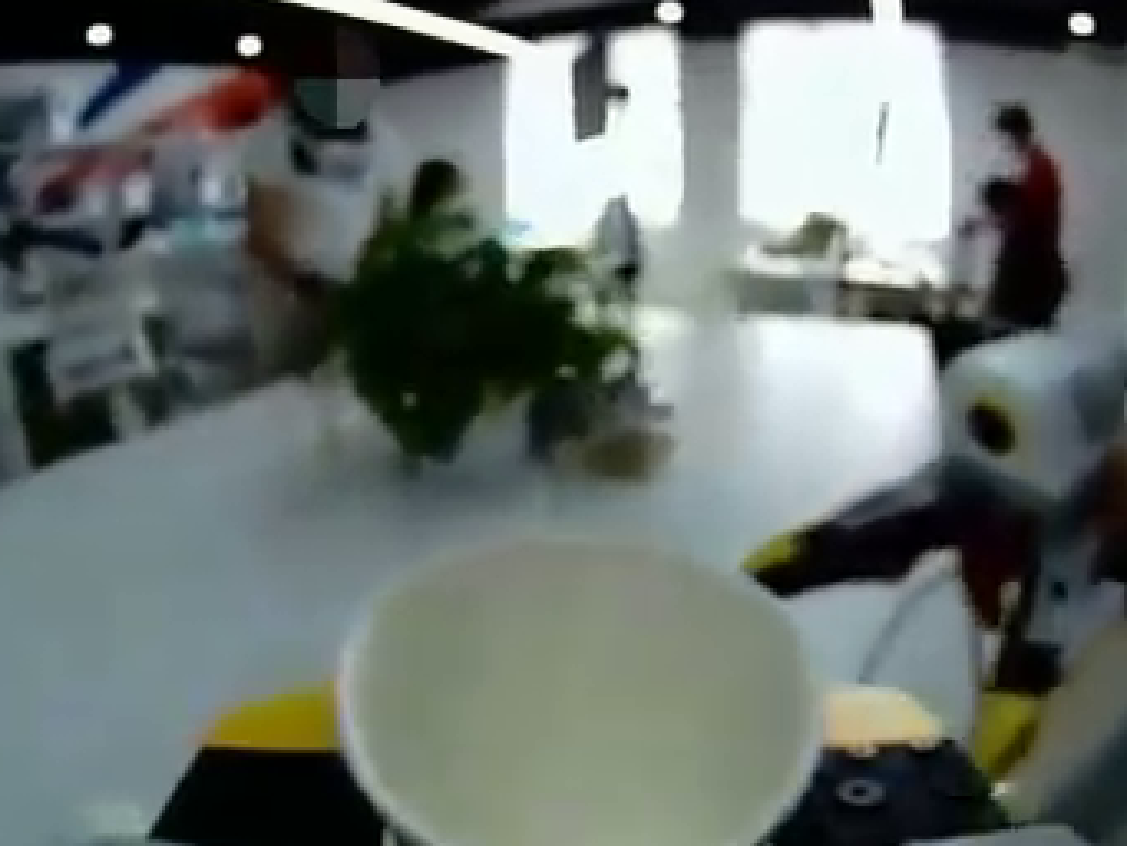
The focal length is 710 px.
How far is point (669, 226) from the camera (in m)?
5.616
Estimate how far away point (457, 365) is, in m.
0.751
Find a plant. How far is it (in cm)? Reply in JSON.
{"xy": [461, 322], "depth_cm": 72.7}
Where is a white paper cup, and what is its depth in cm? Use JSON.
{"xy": [576, 718], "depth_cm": 11.7}
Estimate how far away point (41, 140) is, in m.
3.773
